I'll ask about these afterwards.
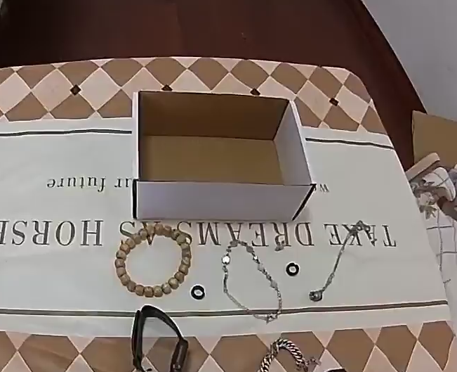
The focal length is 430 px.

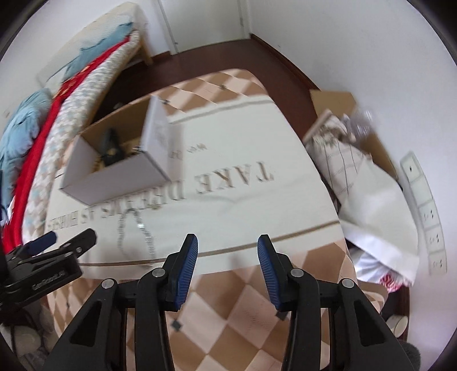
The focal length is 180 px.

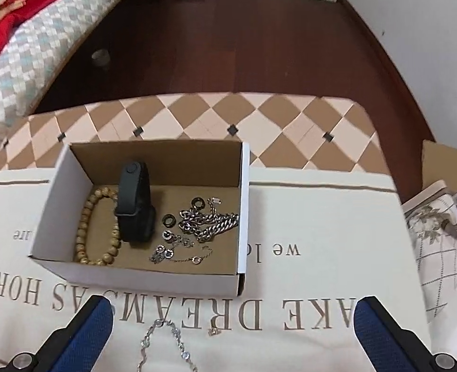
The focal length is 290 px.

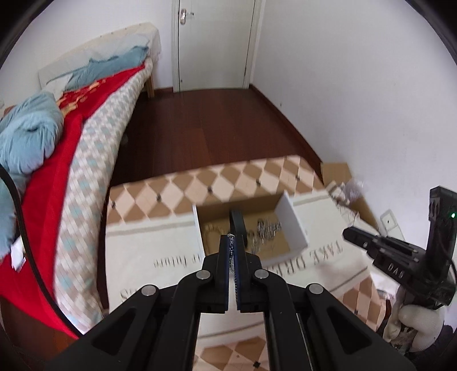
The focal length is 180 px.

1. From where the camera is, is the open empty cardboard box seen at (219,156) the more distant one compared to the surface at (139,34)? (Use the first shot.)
nope
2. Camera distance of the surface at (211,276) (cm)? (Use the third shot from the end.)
17.9
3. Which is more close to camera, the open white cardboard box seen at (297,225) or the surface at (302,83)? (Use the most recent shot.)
open white cardboard box seen at (297,225)
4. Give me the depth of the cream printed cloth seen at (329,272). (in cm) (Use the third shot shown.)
25.9
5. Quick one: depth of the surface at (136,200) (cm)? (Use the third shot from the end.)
23.2
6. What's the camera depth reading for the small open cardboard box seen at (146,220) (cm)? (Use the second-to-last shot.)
27.1
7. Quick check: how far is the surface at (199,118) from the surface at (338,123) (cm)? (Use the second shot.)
49.9
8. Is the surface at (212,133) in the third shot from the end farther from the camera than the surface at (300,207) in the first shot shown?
nope
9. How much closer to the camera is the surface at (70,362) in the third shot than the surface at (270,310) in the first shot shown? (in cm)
35.2
